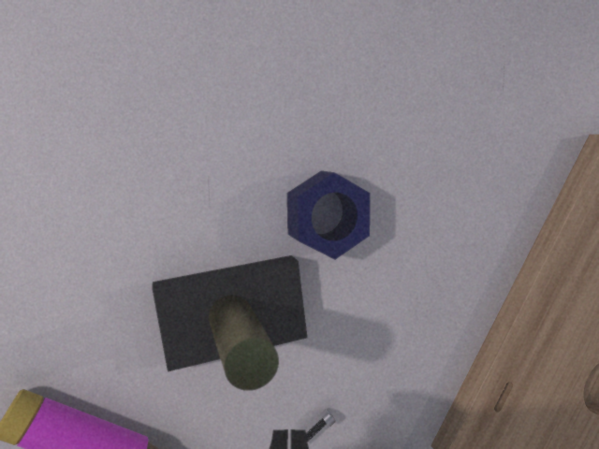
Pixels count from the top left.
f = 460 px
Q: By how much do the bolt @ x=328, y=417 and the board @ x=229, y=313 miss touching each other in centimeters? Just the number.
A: 4
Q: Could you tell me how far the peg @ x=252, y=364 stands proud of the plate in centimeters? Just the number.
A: 5
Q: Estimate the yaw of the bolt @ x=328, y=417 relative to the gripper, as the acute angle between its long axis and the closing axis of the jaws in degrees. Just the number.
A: 39
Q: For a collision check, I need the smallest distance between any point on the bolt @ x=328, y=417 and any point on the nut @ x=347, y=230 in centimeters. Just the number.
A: 8
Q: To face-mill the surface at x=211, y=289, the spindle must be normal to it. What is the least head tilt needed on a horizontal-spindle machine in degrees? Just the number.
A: 90
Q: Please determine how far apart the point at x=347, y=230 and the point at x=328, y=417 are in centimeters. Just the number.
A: 9
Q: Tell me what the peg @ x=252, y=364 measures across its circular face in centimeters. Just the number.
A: 2
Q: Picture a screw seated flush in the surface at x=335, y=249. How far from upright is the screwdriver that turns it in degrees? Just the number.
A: 0
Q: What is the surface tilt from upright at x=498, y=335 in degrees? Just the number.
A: 0
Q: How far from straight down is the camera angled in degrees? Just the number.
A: 19
